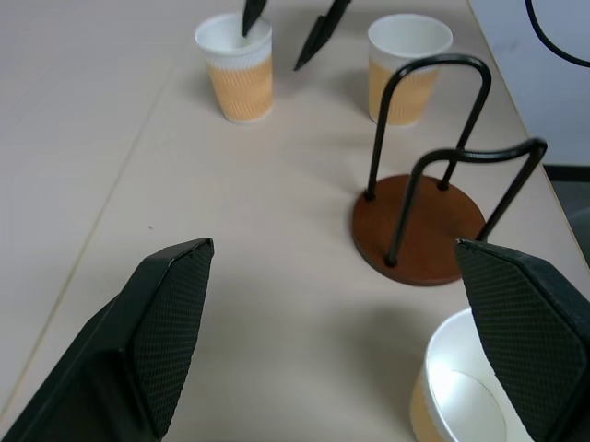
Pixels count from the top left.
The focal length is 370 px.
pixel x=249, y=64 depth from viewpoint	12.9 in
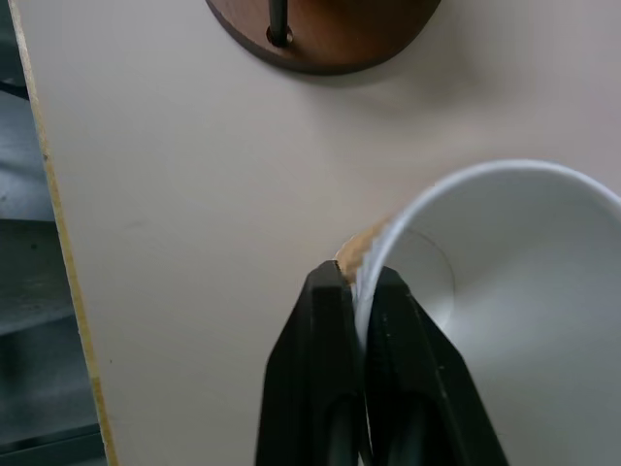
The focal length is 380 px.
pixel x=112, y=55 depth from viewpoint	6.1 in
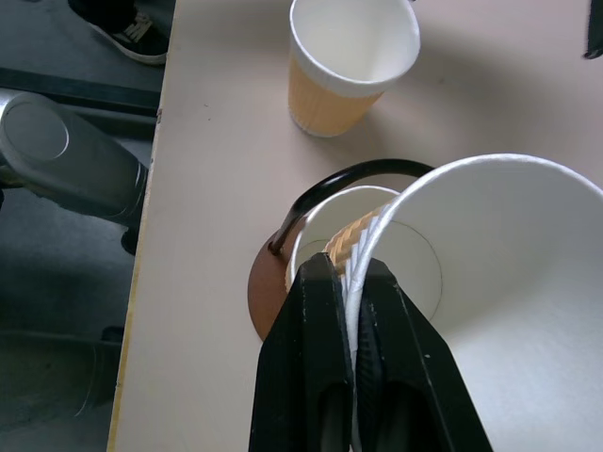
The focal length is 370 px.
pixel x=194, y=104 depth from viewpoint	10.6 in
